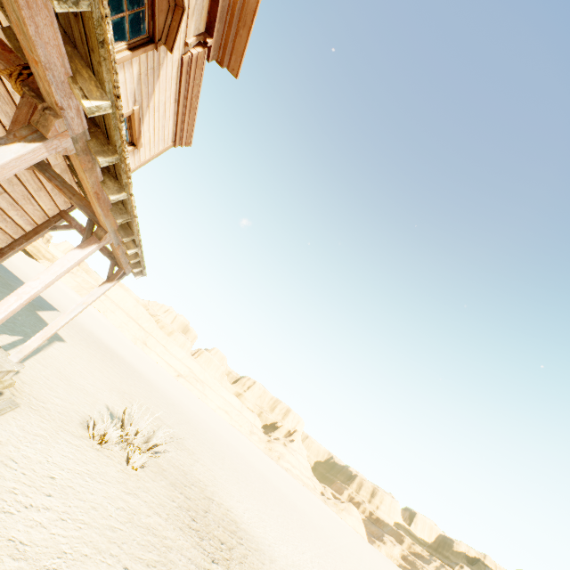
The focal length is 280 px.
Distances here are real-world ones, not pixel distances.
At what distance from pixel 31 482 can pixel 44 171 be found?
175 inches

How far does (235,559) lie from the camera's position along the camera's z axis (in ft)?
21.2

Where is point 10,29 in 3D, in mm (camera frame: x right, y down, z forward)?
(-3148, -2924, 3266)

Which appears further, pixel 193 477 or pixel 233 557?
pixel 193 477

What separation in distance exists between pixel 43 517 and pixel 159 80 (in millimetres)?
7371

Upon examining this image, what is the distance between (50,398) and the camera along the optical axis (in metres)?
6.68

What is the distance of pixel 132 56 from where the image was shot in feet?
15.8

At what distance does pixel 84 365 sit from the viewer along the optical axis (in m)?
12.4

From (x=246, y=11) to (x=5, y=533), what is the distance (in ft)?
27.9

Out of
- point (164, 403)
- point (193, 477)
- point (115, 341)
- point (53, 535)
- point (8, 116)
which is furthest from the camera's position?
point (115, 341)

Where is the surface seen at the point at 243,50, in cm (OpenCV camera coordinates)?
(-91, -514, 624)

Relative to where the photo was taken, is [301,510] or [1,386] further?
[301,510]

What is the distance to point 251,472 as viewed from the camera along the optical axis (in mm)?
23656

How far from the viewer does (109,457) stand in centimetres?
626

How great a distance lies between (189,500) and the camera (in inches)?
296

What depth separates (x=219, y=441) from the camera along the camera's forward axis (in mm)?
26531

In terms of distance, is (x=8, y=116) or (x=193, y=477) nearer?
(x=8, y=116)

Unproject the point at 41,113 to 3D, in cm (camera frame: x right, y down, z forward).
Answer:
(-192, -135, 225)

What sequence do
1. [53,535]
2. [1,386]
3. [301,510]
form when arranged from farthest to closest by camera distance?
[301,510] > [53,535] > [1,386]

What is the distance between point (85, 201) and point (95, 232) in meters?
0.57

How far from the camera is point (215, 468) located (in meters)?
13.7

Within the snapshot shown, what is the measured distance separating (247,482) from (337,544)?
1321 centimetres

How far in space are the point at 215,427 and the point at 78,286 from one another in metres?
65.7
